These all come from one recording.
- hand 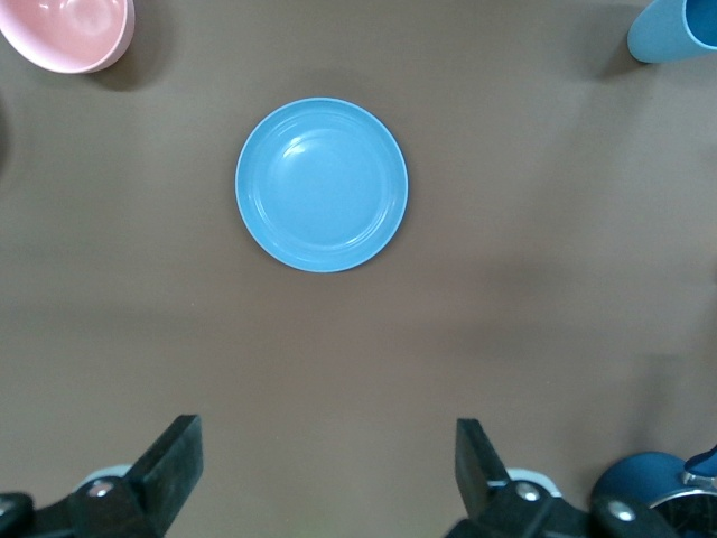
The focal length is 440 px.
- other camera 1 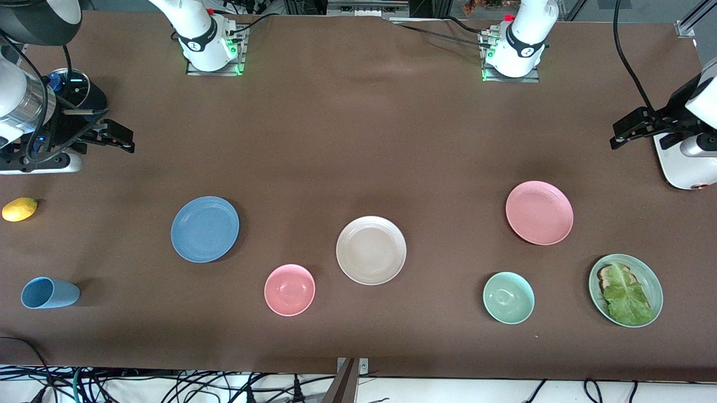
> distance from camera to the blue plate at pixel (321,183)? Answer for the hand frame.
51.9 cm or so.
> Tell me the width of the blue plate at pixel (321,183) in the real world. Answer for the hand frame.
roughly 20.1 cm
